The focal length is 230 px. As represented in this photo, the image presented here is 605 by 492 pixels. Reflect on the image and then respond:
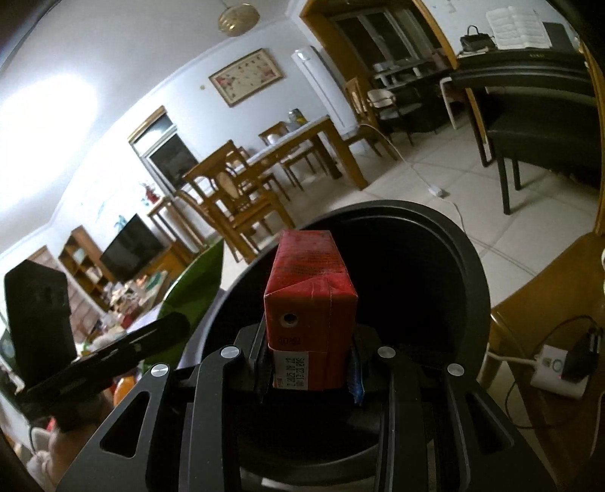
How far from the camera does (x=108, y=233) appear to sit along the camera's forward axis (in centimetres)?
317.0

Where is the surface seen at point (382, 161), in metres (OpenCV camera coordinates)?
(0.946, -1.126, 2.591)

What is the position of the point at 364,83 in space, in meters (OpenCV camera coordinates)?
(0.679, -1.920, 2.082)

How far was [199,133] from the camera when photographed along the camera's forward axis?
3116 millimetres

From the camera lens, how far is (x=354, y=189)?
238.1 centimetres

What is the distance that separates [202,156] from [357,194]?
259.4cm

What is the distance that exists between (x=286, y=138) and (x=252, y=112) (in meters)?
1.743

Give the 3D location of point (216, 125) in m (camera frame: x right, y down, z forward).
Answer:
(-1.400, -2.032, 3.136)

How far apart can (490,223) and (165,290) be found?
110.56 inches

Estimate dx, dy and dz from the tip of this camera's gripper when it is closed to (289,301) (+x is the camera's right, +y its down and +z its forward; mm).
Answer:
(-7, -19, -45)

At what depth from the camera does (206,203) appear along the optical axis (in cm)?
197.4

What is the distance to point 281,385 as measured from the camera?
9.3 centimetres

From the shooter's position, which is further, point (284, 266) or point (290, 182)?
point (290, 182)

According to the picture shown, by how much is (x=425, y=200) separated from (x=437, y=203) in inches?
4.67

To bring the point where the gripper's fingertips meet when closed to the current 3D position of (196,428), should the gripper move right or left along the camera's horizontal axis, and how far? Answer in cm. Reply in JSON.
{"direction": "left", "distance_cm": 3.4}

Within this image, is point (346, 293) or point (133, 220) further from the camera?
point (133, 220)

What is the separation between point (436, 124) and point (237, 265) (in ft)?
10.198

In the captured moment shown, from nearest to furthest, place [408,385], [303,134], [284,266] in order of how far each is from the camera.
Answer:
1. [408,385]
2. [284,266]
3. [303,134]

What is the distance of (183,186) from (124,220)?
128.1 cm

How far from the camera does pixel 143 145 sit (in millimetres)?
2939

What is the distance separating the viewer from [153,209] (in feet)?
9.580

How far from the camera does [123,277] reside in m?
3.221

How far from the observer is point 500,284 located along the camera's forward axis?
771mm

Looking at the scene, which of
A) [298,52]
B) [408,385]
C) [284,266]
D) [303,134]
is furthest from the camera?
[298,52]

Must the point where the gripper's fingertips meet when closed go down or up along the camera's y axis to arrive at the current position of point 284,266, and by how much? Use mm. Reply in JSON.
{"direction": "up", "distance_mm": 30}

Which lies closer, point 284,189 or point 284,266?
point 284,266

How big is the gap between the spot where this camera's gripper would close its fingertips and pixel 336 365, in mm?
42
